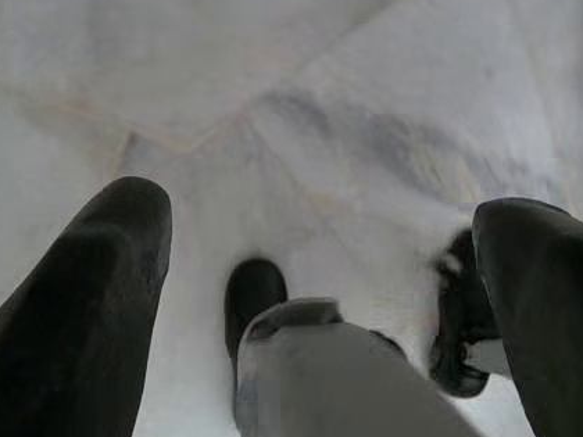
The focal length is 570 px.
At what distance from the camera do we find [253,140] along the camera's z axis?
24.53 inches

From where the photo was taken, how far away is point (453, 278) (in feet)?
2.118

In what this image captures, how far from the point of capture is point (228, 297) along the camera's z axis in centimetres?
62.6

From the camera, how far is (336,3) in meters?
0.622

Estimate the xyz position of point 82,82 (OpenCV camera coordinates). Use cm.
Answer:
(-22.6, -14.7, 59.6)

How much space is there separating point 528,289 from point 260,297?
0.526m

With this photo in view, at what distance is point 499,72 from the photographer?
65.4 centimetres

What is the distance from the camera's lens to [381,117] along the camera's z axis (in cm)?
63.9

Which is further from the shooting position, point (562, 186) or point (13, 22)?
point (562, 186)

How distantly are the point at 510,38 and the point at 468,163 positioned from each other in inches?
6.16

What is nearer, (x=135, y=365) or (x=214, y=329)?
(x=135, y=365)

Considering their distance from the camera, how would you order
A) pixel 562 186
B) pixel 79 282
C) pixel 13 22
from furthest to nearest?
pixel 562 186 > pixel 13 22 > pixel 79 282

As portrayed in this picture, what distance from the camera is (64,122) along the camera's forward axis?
596 mm

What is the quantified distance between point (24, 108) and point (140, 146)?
129 mm

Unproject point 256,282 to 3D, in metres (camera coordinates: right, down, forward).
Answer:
(-0.039, 0.068, 0.611)

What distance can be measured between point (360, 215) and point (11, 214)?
0.379 meters

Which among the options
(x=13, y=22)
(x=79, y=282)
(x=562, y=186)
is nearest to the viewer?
(x=79, y=282)

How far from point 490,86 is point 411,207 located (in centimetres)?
17.1

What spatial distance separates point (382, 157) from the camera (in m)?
0.643

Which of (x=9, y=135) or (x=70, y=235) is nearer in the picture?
(x=70, y=235)

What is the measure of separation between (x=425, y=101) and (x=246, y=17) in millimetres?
225

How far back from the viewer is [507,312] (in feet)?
0.301

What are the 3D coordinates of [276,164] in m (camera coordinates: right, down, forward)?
(-0.017, -0.061, 0.628)
